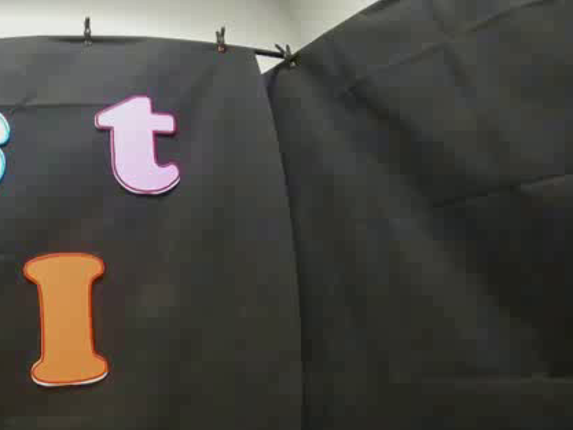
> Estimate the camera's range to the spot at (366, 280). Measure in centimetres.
About 93.3 cm
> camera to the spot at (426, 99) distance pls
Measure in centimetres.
About 87.9 cm
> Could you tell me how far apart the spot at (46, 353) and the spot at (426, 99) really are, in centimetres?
About 97.8 cm
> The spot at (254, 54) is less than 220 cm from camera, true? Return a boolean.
True
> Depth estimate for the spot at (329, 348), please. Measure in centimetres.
About 96.6 cm
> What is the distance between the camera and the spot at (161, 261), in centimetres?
About 87.9 cm
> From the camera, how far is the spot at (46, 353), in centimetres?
About 70.9 cm
